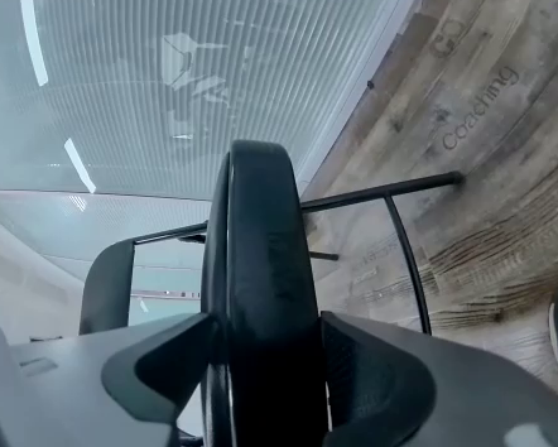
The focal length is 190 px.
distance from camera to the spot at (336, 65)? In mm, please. about 483 mm
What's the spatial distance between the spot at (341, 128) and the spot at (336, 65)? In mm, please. about 229 mm
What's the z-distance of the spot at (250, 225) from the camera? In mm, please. about 110 mm
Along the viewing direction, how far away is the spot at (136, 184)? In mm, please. about 795 mm
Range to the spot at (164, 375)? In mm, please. about 59 mm
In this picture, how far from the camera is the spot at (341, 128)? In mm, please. about 662 mm
